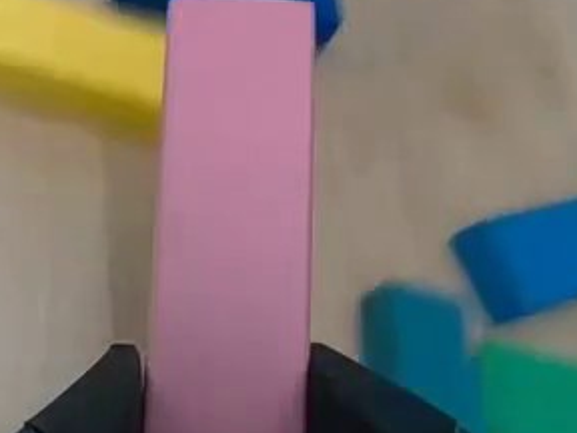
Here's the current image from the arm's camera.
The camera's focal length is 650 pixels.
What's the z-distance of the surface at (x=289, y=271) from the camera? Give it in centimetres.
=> 10.0cm
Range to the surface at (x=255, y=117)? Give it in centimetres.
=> 10.5cm
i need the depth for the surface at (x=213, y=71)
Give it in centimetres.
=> 10.5cm
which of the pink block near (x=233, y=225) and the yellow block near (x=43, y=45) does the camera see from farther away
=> The yellow block
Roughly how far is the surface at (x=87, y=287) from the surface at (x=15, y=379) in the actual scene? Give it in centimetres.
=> 2.7cm
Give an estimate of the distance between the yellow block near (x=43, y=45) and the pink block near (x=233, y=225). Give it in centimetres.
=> 8.4cm
